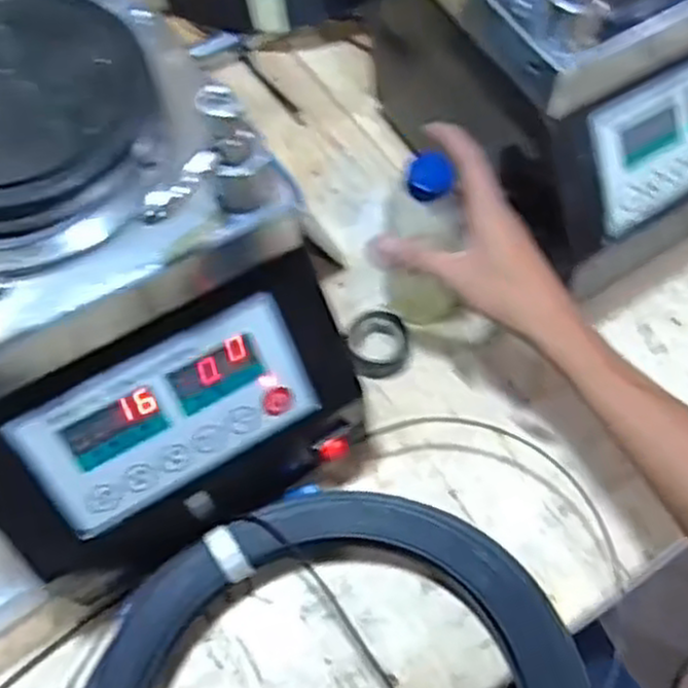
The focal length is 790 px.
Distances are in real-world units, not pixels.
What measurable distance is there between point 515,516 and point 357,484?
119mm

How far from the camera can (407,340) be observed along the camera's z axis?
2.112 feet

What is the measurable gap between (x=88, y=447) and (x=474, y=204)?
0.933 feet

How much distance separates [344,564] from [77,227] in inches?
11.58

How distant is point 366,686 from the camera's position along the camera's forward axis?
530mm

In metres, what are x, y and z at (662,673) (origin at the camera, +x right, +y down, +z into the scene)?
(0.508, 0.522, 1.210)

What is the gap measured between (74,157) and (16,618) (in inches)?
12.32

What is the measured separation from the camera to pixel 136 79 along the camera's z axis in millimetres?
435

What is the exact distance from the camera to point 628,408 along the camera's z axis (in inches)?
17.80

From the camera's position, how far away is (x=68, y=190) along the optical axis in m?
0.42

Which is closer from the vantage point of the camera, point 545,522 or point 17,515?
point 17,515

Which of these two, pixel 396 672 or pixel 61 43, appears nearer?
pixel 61 43

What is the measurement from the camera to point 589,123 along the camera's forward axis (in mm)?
507

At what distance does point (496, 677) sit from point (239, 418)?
0.810ft

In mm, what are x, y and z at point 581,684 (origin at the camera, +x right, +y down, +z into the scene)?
(152, 216, 490)

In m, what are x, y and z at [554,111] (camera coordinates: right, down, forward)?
(0.134, -0.146, 0.486)

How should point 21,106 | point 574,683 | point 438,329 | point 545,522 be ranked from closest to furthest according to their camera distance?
point 21,106
point 574,683
point 545,522
point 438,329

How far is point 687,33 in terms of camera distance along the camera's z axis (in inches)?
19.91

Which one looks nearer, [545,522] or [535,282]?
[535,282]

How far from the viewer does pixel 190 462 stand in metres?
0.48

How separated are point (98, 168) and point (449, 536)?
30.9 cm

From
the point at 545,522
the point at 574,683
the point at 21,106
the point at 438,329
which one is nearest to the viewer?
the point at 21,106

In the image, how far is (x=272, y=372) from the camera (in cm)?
48.0
